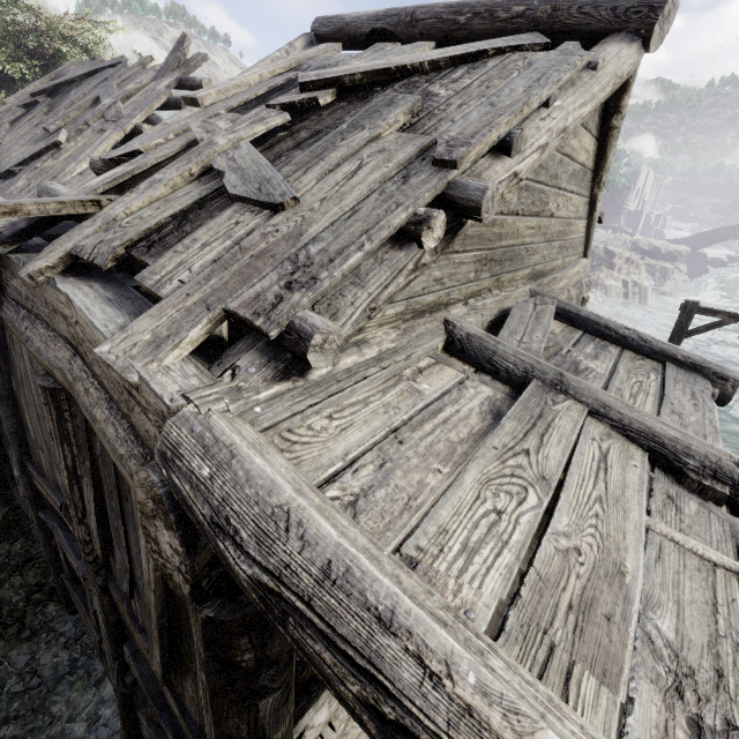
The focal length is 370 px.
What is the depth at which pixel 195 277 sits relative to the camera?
7.01 ft

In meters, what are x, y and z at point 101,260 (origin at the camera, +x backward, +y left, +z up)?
(-2.52, 1.83, 0.74)

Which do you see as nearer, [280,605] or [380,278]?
[280,605]

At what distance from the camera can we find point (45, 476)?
4668 mm

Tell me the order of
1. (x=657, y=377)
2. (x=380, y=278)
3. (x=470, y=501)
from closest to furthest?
(x=470, y=501)
(x=380, y=278)
(x=657, y=377)

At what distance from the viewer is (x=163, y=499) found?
5.15 feet

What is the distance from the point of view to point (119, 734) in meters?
5.59

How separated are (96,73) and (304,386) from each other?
12.1 m

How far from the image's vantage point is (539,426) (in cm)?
228

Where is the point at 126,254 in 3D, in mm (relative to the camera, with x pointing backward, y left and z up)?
(-2576, 1695, 801)

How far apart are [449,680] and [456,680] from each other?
0.02 m

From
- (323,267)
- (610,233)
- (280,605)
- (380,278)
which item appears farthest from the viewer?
(610,233)

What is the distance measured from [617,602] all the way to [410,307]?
1.99m

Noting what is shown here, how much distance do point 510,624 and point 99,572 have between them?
163 inches

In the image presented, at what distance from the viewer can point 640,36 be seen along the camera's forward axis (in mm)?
3492

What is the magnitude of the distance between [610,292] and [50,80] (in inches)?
1341

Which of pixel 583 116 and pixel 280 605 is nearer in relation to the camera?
pixel 280 605

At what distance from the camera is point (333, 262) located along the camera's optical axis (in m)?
2.00

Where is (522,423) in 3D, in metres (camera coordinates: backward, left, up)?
(-2.27, -0.94, -0.33)

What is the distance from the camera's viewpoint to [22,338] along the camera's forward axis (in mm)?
2982

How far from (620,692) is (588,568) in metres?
0.42

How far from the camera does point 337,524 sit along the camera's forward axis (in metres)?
1.31
